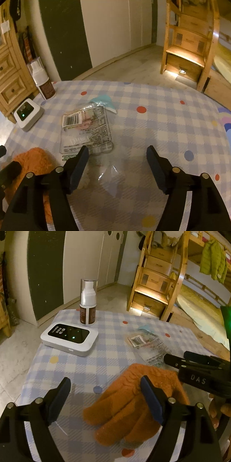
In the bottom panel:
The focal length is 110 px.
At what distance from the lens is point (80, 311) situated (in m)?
0.199

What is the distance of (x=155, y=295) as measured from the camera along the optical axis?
1108mm

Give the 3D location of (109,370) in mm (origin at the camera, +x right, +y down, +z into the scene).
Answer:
(-9, 34, 154)

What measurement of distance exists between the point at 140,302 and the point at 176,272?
59.63 inches

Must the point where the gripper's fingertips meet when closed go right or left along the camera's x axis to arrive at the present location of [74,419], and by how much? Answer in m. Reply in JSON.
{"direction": "left", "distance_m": 0.031}

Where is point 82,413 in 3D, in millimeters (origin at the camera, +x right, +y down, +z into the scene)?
(-37, 76, 104)

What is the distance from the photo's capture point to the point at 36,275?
1.713 feet

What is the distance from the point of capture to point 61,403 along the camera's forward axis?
3.05 inches

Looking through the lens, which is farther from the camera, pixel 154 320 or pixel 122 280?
pixel 122 280

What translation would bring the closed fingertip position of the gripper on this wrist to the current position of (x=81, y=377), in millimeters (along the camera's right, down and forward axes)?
(-32, 1, 8)

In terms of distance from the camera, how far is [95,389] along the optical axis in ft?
0.423

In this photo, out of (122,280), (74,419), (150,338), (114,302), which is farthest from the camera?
(122,280)

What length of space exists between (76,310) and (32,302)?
2.271 ft

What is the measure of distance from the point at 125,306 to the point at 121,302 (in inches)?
4.58

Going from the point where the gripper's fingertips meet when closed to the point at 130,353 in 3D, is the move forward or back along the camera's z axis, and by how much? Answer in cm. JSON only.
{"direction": "forward", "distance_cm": 5.7}

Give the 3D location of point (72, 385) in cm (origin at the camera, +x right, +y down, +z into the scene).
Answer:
(-5.4, 5.0, 12.6)

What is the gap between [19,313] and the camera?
0.737 metres

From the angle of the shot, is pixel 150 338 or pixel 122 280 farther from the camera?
pixel 122 280

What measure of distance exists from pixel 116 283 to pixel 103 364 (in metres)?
2.579

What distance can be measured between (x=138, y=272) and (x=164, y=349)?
1064 millimetres

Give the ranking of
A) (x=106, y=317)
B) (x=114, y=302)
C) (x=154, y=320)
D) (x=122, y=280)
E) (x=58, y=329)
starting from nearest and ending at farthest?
(x=58, y=329) < (x=106, y=317) < (x=154, y=320) < (x=114, y=302) < (x=122, y=280)

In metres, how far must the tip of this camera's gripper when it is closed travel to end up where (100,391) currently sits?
0.017

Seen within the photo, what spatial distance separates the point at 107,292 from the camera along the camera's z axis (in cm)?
162.8

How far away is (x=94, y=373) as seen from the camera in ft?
0.475

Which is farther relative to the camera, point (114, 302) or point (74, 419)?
point (114, 302)

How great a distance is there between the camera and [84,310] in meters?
0.195

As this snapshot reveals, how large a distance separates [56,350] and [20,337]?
0.867 metres
